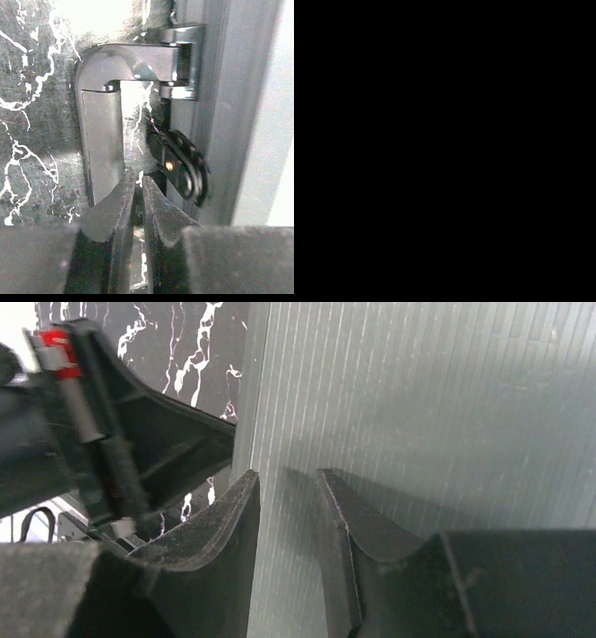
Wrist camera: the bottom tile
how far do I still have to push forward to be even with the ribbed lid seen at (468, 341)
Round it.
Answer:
1 centimeter
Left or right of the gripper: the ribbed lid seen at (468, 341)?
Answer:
right
